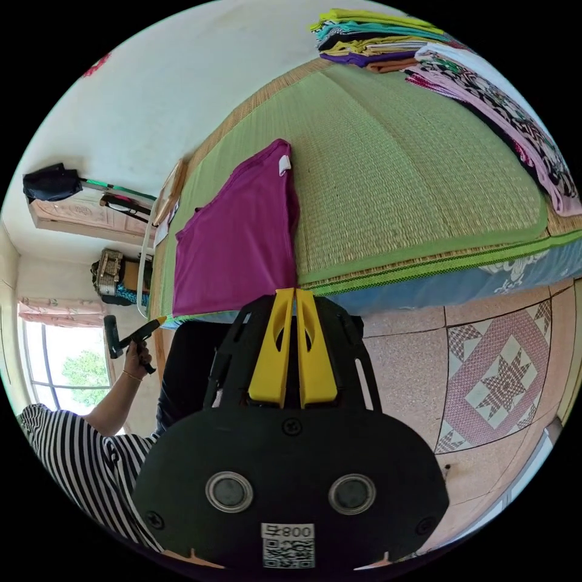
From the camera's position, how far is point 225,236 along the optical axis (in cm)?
40.2

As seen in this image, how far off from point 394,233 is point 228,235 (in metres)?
0.365

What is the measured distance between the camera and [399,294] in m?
0.194

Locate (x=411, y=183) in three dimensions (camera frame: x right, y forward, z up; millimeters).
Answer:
(157, 165, 149)

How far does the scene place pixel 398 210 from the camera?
6.99 inches

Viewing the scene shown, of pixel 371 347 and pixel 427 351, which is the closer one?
pixel 427 351

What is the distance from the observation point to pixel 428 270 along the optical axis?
0.154 metres

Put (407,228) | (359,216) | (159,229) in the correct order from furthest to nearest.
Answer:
1. (159,229)
2. (359,216)
3. (407,228)

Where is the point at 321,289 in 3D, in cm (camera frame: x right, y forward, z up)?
(3.8, 23.2, 0.7)

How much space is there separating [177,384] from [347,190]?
0.655 m

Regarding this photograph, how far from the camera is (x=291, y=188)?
0.275 m

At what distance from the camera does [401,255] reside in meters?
0.173

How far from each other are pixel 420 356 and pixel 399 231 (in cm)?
70.8

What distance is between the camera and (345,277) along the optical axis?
21.4 cm

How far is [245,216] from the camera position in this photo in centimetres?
35.6

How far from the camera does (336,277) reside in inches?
8.69

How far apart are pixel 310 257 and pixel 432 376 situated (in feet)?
2.594

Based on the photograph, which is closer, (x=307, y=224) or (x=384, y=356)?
(x=307, y=224)

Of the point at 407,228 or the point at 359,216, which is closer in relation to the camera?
the point at 407,228

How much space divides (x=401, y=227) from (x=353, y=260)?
0.076 metres

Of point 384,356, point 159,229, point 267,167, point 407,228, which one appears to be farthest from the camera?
point 159,229

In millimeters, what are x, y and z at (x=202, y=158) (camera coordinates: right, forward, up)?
(-517, 690, 771)

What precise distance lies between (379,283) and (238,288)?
0.269 metres
